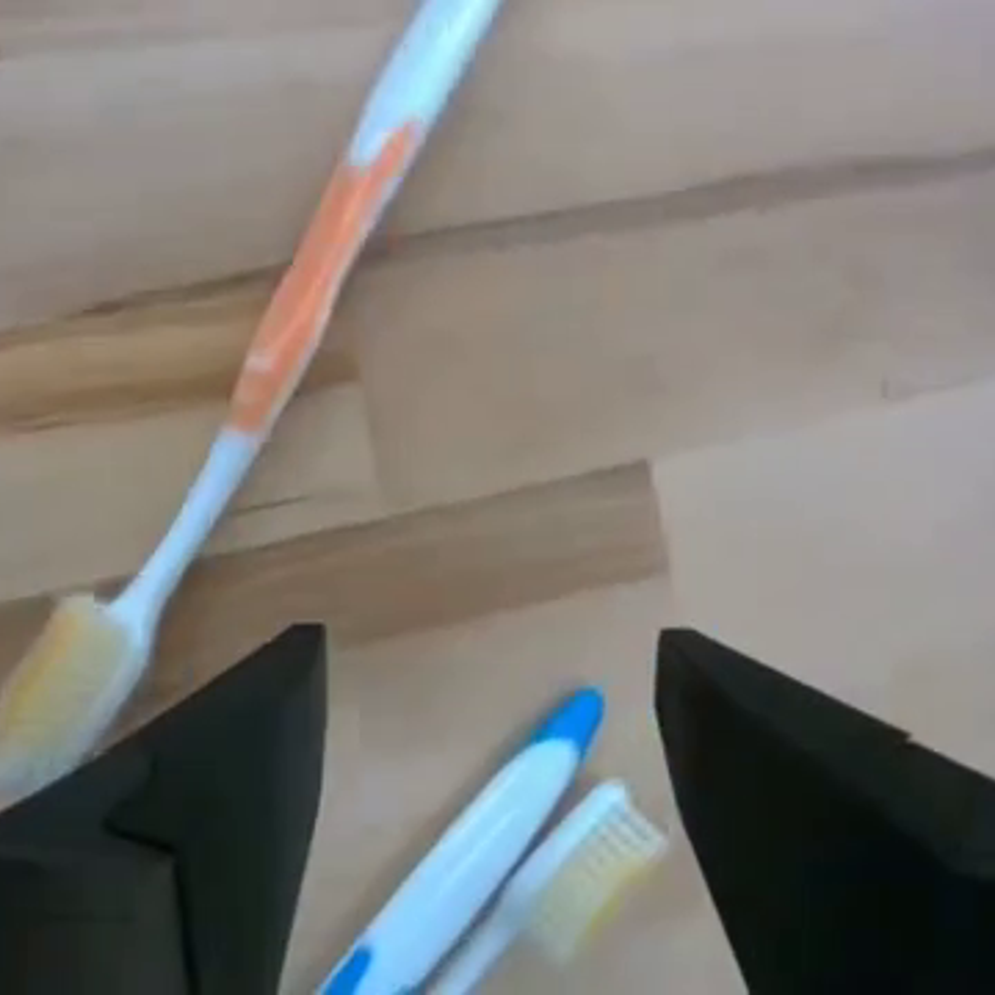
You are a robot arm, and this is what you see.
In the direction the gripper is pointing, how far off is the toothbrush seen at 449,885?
28 mm ahead.
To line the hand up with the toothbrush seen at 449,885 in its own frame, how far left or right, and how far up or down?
Go 4 mm left and 61 mm down.
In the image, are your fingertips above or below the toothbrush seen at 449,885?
The fingertips appear above the toothbrush seen at 449,885 in the image.
